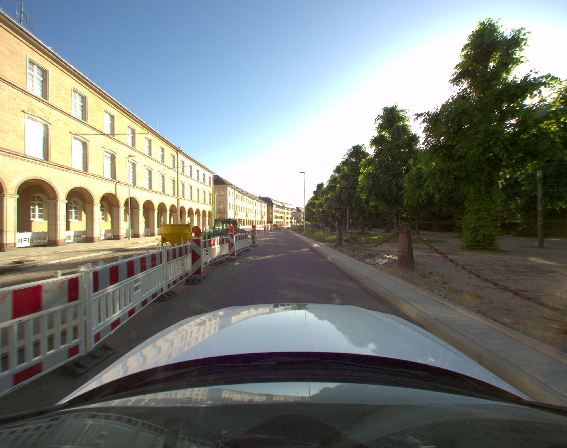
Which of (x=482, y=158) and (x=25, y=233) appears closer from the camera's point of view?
(x=482, y=158)

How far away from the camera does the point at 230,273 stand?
6832 mm

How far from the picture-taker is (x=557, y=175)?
11259mm

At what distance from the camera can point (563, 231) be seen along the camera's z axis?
821 inches

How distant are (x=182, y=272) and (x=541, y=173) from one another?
17.8m

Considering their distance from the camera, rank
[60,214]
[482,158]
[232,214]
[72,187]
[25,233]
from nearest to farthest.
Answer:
[482,158]
[25,233]
[60,214]
[72,187]
[232,214]

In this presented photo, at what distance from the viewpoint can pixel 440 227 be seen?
101ft

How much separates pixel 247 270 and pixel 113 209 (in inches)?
871

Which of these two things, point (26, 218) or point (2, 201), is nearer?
point (2, 201)

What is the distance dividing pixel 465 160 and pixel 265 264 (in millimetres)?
11239

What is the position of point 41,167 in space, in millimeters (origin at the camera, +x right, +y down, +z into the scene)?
(-16782, -3703, 14490)

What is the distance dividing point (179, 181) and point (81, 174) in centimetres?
1778

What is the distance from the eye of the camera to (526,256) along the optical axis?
25.1 feet

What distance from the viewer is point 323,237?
53.3 ft

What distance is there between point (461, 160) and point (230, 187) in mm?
59943

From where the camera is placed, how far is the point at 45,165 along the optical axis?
14741 millimetres

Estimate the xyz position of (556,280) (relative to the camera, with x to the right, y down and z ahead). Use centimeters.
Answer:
(575, 121, 453)

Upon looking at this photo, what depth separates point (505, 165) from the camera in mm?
9447

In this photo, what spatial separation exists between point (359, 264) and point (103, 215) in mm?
28873

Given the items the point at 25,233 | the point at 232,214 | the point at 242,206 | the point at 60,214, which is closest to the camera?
the point at 25,233

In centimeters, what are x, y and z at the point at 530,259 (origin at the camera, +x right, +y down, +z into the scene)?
(800, 121, 697)

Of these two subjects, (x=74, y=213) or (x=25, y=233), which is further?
(x=74, y=213)

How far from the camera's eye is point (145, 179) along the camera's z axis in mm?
26583
